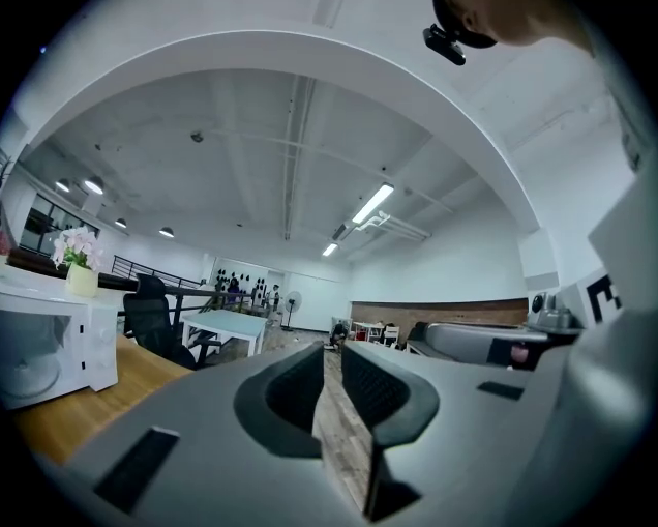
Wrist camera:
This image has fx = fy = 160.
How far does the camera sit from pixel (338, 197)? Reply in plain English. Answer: In camera coordinates, pixel (338, 197) has a depth of 2951 mm.
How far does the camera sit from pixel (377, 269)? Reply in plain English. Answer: In camera coordinates, pixel (377, 269) has a depth of 4247 mm.
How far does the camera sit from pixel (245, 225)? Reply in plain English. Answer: In camera coordinates, pixel (245, 225) has a depth of 4494 mm.
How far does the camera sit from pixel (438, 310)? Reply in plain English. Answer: In camera coordinates, pixel (438, 310) has a depth of 2459 mm.
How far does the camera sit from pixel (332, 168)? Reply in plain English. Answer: In camera coordinates, pixel (332, 168) has a depth of 2302 mm.
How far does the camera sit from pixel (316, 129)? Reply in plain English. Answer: In camera coordinates, pixel (316, 129) has a depth of 1703 mm.
